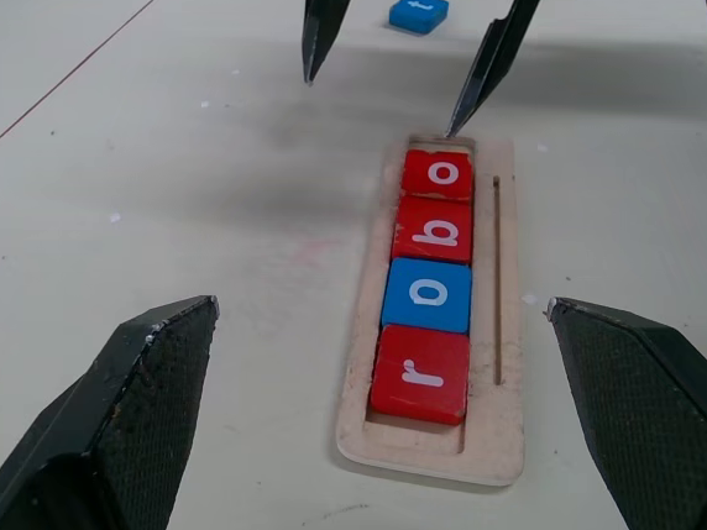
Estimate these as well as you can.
(1) In terms of depth, which comes first from the camera: the spot at (645, 528) or the spot at (66, 258)?
Solution: the spot at (645, 528)
(2) does the spot at (262, 82) sit closer to the lens than the spot at (513, 363) does
Solution: no
(3) Can you tell if the spot at (403, 261) is closer to the camera than the spot at (160, 19)?
Solution: yes
(4) What's the distance from my viewpoint to the spot at (514, 484)? Measure in centimetres.
Solution: approximately 14.4 centimetres
(5) distance from the spot at (514, 484) to the spot at (262, 82)? Measure in centimetres.
Solution: approximately 23.7 centimetres
